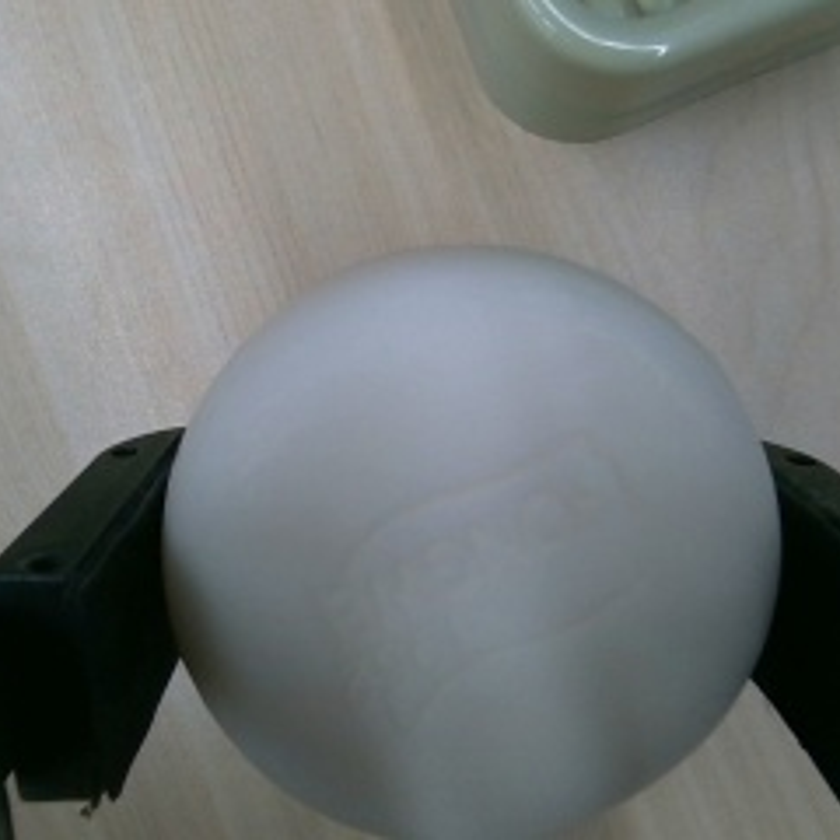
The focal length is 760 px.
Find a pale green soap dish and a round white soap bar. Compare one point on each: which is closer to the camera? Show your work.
Pale green soap dish: at (593, 64), depth ≈ 11.0 cm
Round white soap bar: at (470, 526), depth ≈ 6.6 cm
Comparison: 6.6 < 11.0
Closer: round white soap bar
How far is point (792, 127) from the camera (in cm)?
14.2
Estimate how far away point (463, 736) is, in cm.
6.8
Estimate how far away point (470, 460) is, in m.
0.07
